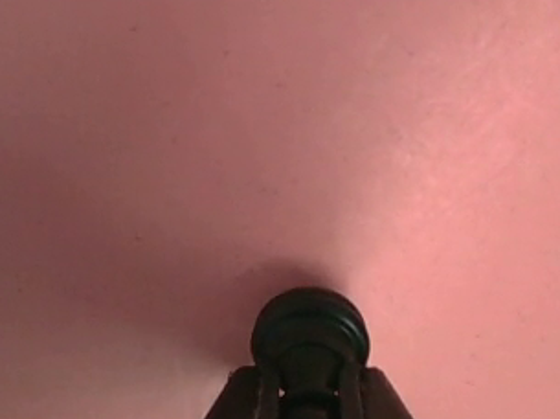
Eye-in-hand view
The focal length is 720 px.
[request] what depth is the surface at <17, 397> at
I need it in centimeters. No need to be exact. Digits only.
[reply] 10
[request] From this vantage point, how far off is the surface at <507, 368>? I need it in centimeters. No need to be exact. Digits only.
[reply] 11
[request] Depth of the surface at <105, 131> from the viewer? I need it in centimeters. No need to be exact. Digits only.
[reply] 9
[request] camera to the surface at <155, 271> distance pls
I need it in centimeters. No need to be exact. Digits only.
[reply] 10
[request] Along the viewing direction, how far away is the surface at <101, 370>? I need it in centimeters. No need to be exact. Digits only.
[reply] 10
